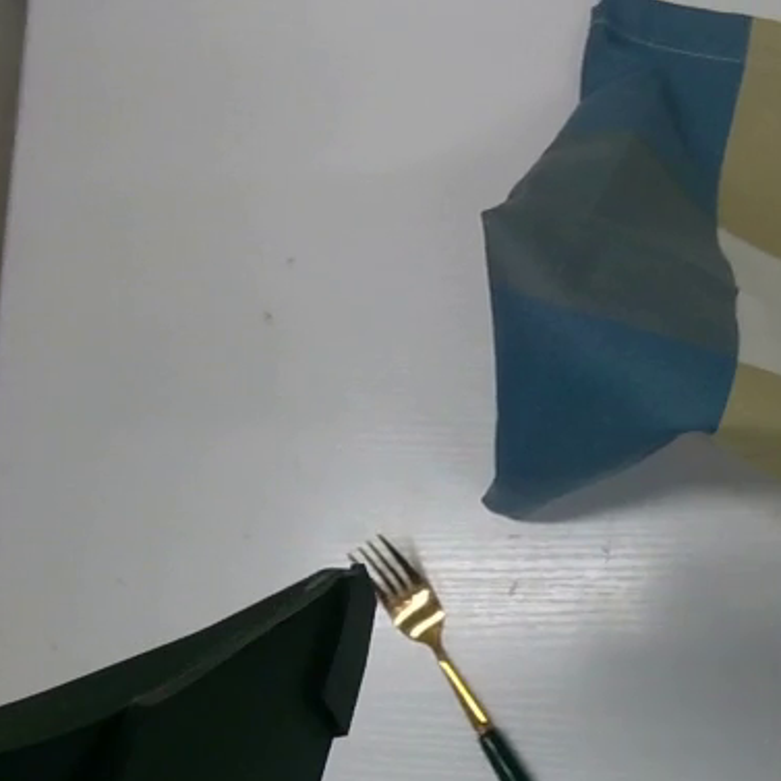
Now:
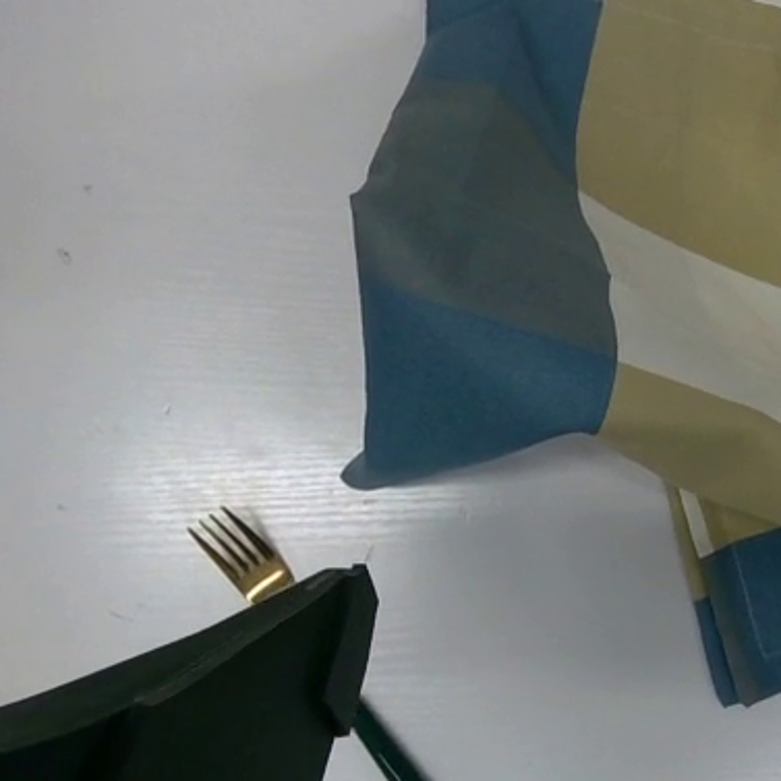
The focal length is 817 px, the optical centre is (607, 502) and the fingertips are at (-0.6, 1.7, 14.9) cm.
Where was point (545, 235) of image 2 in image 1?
[673, 252]
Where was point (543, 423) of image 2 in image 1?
[660, 422]
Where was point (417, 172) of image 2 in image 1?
[549, 198]
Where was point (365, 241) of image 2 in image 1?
[494, 253]
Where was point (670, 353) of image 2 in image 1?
out of view
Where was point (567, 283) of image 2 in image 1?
[691, 292]
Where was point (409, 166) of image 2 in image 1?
[542, 192]
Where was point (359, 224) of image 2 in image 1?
[489, 237]
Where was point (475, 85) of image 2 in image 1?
[614, 132]
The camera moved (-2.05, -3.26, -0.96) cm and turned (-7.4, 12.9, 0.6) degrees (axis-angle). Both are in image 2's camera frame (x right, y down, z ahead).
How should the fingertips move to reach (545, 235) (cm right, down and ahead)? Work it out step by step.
Same point in image 1: (673, 252)
Lens distortion: small
Corrected for the turn = (673, 252) rotated by (7.4, -12.9, -0.6) degrees = (483, 129)
Disparity in y = 129 - 235 = -106 px
Pixels from centre = 129 - 502 = -373 px
Depth = (focal length * move down - pixels from centre * move ahead) / disparity = (817 * (-3.26) - (-373) * (-0.96)) / (-106) = (-2663.42 - 358.08) / (-106) = -3021.5 / (-106) = 28.5 cm
Right of the camera = (x - centre x) * depth / focal length = (545 - 607) * 28.5 / 817 = -2.2 cm
Down from the camera = (y - centre y) * depth / focal length = (235 - 502) * 28.5 / 817 = -9.3 cm
Offset = (right, down, depth) - fingertips = (-2.2, -9.3, 28.5) - (-0.6, 1.7, 14.9) = (-1.6, -11.0, 13.6) cm
Between the fingers? no
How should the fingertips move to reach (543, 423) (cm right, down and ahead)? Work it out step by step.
Same point in image 1: (660, 422)
Lens distortion: small
Corrected for the turn = (660, 422) rotated by (7.4, -12.9, -0.6) degrees = (472, 312)
Disparity in y = 312 - 423 = -111 px
Pixels from centre = 312 - 502 = -190 px
Depth = (focal length * move down - pixels from centre * move ahead) / disparity = (817 * (-3.26) - (-190) * (-0.96)) / (-111) = (-2663.42 - 182.4) / (-111) = -2845.82 / (-111) = 25.6 cm
Right of the camera = (x - centre x) * depth / focal length = (543 - 607) * 25.6 / 817 = -2.0 cm
Down from the camera = (y - centre y) * depth / focal length = (423 - 502) * 25.6 / 817 = -2.5 cm
Offset = (right, down, depth) - fingertips = (-2.0, -2.5, 25.6) - (-0.6, 1.7, 14.9) = (-1.4, -4.2, 10.7) cm
Between the fingers? no
